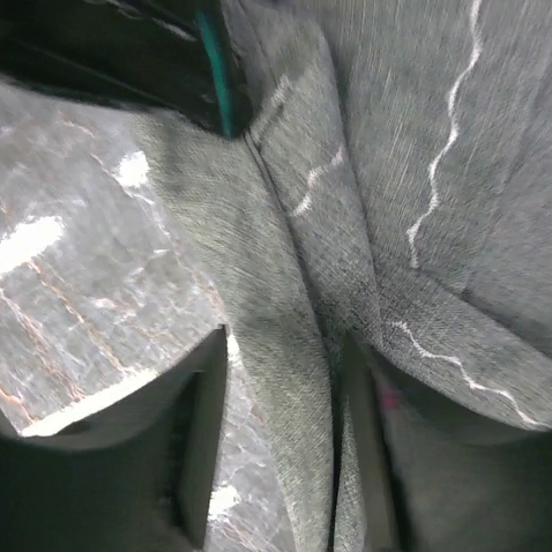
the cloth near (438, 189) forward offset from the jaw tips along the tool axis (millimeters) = 43
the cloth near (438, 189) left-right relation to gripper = right
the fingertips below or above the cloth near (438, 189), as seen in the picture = below
